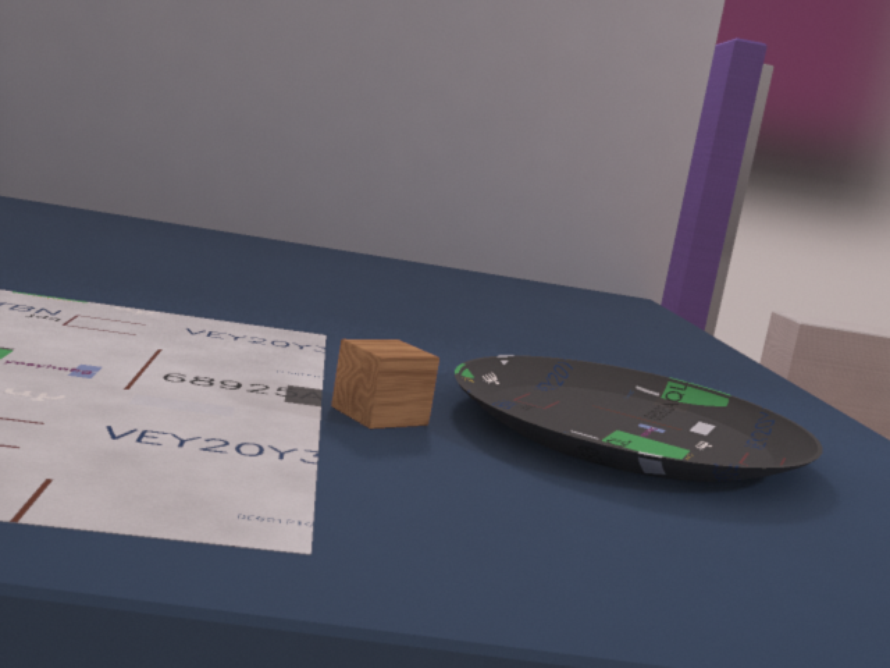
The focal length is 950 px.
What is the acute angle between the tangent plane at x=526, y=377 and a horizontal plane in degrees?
29 degrees
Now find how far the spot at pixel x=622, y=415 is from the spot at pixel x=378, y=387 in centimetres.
14.1cm
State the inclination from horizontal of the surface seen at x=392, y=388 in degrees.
90 degrees
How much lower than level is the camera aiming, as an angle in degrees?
10 degrees
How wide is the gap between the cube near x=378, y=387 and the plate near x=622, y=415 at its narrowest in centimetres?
1.7cm
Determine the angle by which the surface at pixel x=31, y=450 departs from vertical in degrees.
90 degrees
